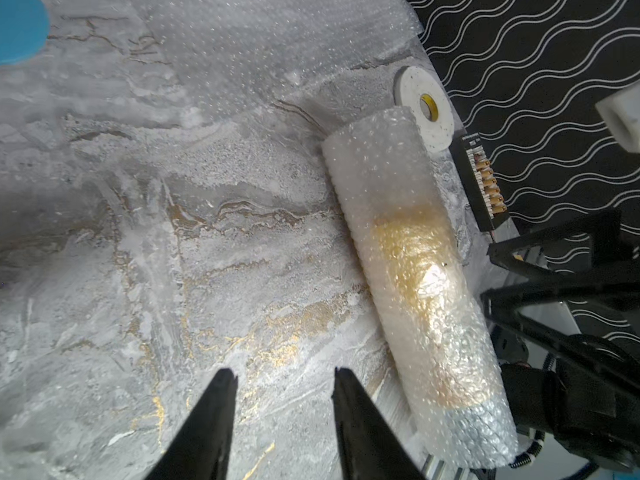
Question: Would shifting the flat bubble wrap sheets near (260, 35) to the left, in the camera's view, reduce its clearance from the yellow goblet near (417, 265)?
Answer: No.

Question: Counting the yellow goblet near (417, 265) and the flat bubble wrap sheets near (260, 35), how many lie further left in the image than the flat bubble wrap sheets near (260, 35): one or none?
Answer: None.

